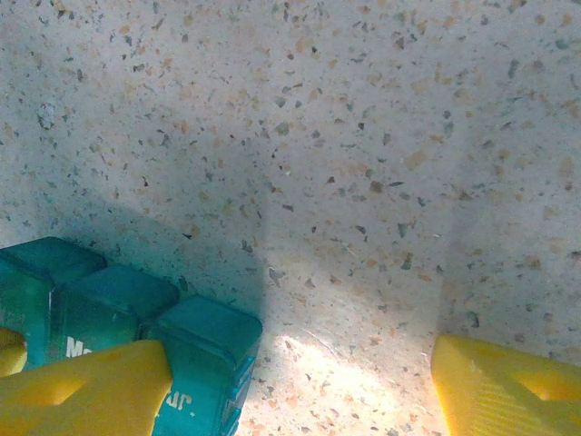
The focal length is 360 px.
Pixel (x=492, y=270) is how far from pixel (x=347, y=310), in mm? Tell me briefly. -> In the real scene, pixel (x=347, y=310) and pixel (x=492, y=270) are separated by 38 mm, point to point.
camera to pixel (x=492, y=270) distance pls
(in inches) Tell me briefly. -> Relative to the camera, pixel (x=492, y=270) sits at a depth of 3.4 in.
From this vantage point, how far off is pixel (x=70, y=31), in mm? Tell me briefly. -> From the lens, pixel (x=70, y=31) is about 109 mm away.
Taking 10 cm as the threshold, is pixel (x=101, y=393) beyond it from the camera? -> No
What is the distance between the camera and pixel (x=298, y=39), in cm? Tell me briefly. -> In camera coordinates, pixel (x=298, y=39) has a depth of 9.0 cm.
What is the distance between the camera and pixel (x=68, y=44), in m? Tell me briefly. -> Pixel (x=68, y=44) sits 0.110 m from the camera.
